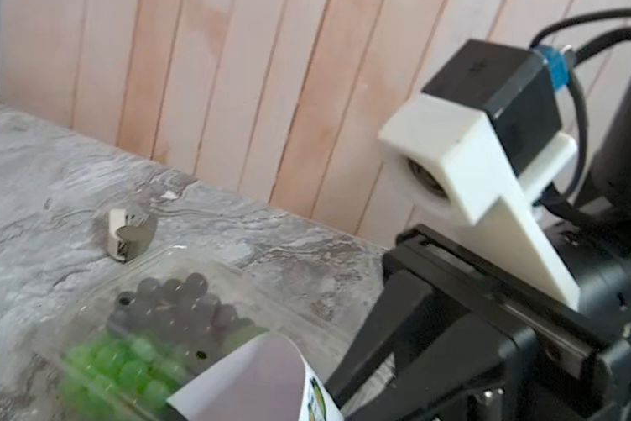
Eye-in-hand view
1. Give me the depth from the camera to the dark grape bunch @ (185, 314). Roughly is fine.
392 mm.
